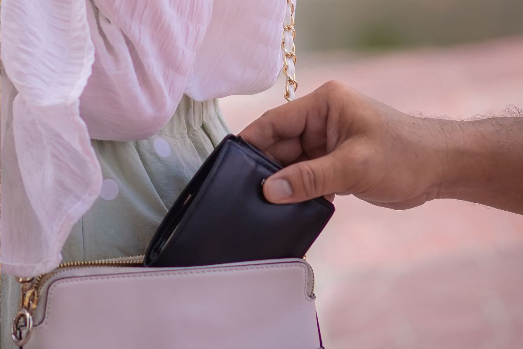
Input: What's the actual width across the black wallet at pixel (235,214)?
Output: 9.2 cm
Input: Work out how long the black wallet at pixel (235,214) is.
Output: 13.0 cm
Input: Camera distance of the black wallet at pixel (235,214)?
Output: 51.7 cm
